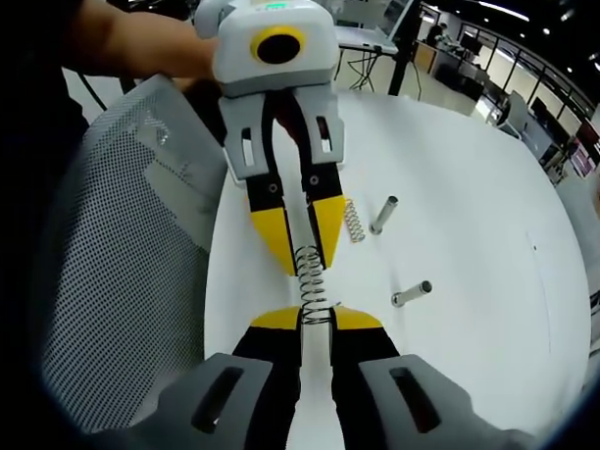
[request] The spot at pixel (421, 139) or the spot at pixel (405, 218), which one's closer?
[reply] The spot at pixel (405, 218)
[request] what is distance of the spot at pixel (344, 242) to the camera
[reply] Approximately 0.229 metres
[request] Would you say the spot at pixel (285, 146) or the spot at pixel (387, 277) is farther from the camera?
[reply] The spot at pixel (285, 146)
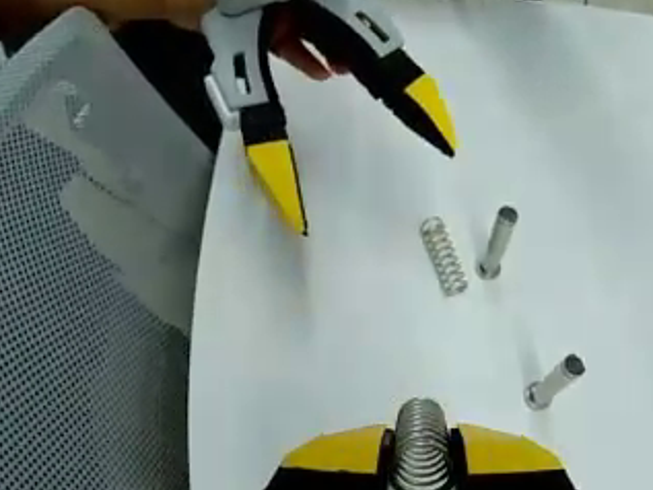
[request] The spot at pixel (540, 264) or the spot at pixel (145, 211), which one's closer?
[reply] The spot at pixel (540, 264)
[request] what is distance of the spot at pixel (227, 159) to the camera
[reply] Approximately 0.356 metres
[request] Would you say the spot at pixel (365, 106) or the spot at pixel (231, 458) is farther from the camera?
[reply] The spot at pixel (365, 106)
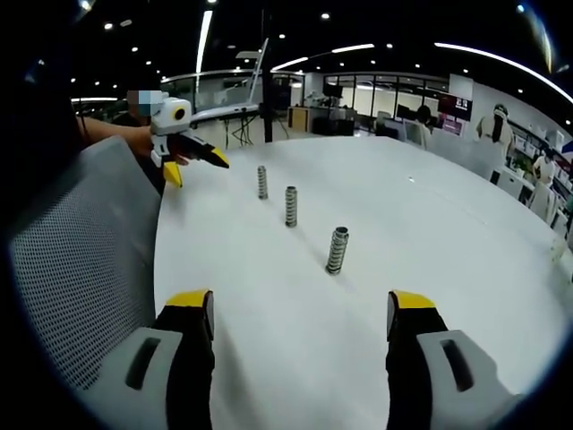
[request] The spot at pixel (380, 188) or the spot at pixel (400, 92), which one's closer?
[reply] The spot at pixel (380, 188)
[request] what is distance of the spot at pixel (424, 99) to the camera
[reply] Approximately 3.456 metres
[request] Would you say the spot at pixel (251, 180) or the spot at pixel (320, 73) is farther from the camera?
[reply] The spot at pixel (320, 73)
